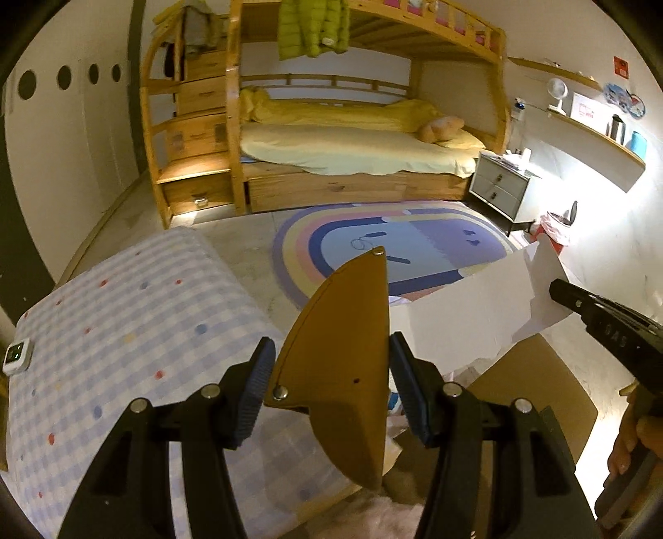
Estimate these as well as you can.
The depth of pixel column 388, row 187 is 1.43 m.
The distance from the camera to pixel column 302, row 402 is 0.10 m.
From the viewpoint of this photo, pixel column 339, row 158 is 1.22 m away.
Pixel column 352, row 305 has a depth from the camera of 0.13 m.
